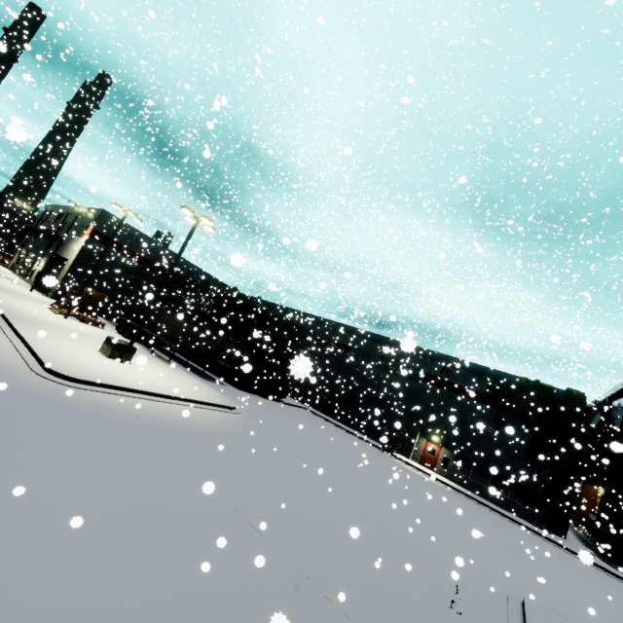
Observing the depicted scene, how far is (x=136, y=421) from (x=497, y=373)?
29.6 metres

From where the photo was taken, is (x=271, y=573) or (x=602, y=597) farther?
(x=602, y=597)

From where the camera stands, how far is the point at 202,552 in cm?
634

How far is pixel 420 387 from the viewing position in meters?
32.1

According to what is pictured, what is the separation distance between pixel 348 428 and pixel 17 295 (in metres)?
32.1

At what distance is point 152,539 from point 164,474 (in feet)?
8.94

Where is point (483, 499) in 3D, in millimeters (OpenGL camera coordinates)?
(14117, -15476, -25594)

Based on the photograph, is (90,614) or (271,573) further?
(271,573)

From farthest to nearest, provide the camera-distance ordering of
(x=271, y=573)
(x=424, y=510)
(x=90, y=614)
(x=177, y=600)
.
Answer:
(x=424, y=510)
(x=271, y=573)
(x=177, y=600)
(x=90, y=614)

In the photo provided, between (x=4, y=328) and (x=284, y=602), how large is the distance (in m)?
18.1

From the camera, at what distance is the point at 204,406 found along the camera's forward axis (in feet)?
57.0

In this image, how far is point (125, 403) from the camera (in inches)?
501

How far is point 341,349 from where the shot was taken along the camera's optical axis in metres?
38.0

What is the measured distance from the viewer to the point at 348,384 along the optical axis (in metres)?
36.1

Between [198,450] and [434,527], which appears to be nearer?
[198,450]

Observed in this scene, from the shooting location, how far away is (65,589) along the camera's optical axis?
4441 mm

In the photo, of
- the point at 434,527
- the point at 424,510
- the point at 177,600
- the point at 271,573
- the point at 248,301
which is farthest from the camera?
the point at 248,301

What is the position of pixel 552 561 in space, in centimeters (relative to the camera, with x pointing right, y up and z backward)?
(1338, -1386, -1730)

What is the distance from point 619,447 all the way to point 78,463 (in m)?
11.3

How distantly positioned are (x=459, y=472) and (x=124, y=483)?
28961 mm

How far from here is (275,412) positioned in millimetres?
25609

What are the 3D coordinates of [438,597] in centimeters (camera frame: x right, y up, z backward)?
(348, -782, -853)

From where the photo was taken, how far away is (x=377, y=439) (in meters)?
32.6
